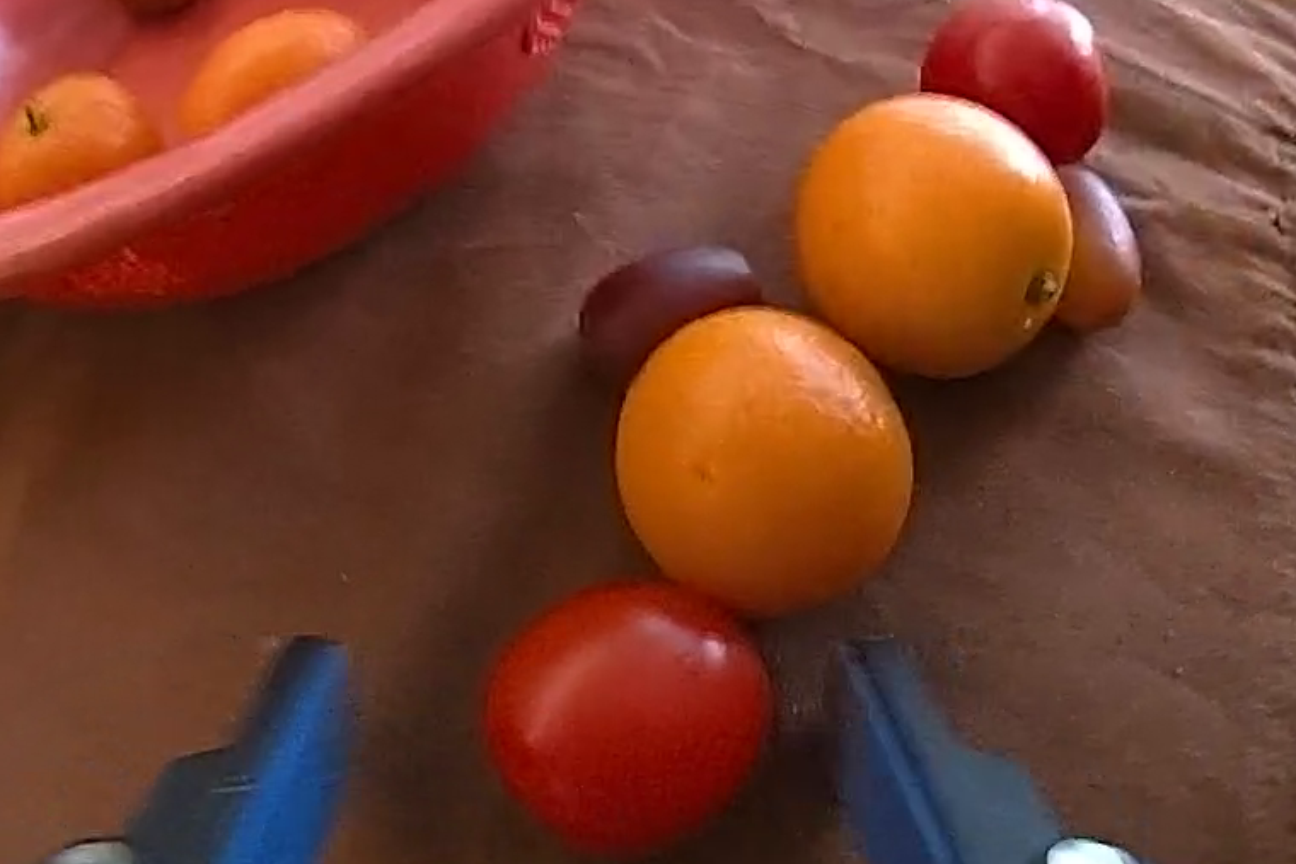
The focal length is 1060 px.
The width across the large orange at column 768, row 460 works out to 36 mm.
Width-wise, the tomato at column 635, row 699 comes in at 31 mm.
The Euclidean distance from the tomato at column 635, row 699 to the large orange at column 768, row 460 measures 29 mm.
